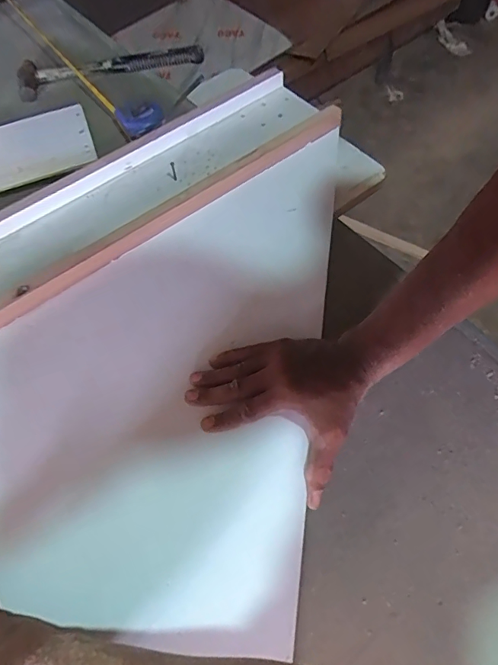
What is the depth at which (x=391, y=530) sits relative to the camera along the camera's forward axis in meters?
0.415

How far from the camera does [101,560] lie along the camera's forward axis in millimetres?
400

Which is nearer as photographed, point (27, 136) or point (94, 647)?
point (94, 647)

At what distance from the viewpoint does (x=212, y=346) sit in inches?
19.83

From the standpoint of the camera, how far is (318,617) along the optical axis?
38.1cm

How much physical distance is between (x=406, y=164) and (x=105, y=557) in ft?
5.929

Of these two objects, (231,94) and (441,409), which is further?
(231,94)

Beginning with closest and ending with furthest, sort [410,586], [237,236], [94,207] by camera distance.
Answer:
[410,586] < [237,236] < [94,207]

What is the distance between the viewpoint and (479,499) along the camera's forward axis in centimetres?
42.5

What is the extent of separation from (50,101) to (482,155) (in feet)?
5.837

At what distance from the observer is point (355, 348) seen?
443mm

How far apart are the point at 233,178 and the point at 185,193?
72mm

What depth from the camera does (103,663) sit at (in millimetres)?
304

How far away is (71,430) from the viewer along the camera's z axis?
44.6cm

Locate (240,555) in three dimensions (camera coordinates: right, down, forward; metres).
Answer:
(-0.008, 0.194, 0.403)

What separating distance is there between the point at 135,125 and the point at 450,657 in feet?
2.405

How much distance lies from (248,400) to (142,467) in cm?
11.8

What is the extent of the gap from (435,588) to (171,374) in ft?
1.020

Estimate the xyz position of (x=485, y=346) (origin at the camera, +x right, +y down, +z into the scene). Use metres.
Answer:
(0.257, 0.015, 0.504)

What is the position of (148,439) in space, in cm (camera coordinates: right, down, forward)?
(-9.8, 10.4, 44.9)

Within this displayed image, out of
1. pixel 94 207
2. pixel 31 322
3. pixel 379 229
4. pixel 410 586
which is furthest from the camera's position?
pixel 379 229

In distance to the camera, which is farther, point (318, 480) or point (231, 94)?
point (231, 94)

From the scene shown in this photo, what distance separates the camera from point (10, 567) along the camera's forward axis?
0.399m
